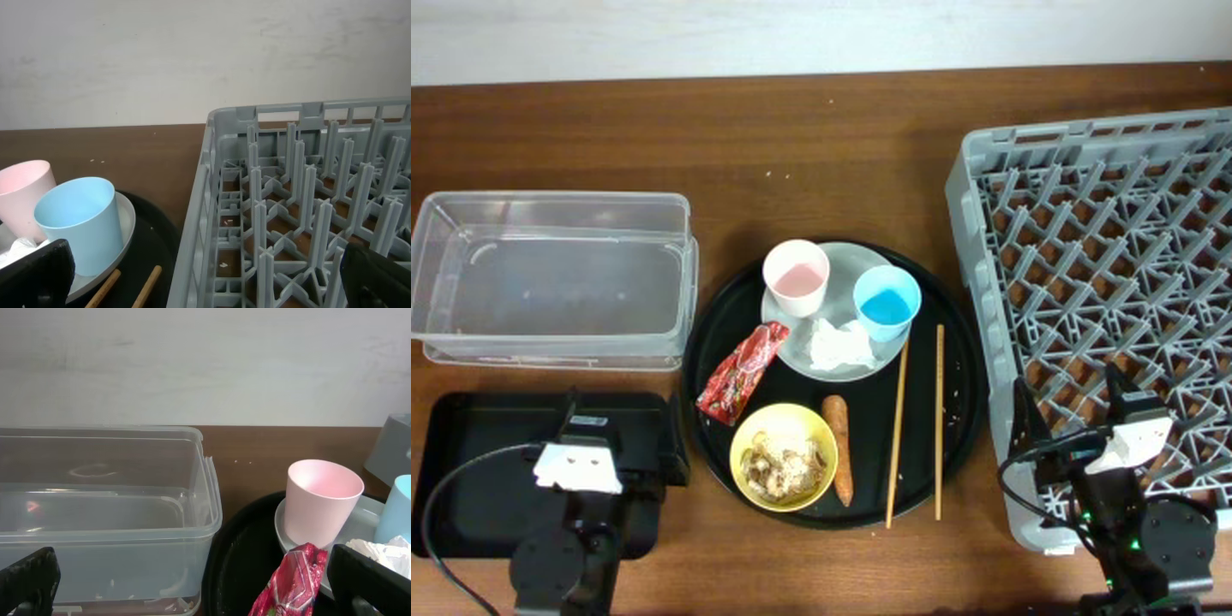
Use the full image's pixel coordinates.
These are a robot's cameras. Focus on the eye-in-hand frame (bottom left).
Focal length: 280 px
Question: Compared with the jaws, is the tub located at 58,505 on the left or the right? Answer in a sentence.
Answer: The side of the gripper that the tub located at 58,505 is on is the left.

Question: how much further forward from the fingertips to the tub located at 58,505
Answer in a sentence.
Answer: The remaining forward travel before the fingers are even with the tub located at 58,505 is 22.9 cm.

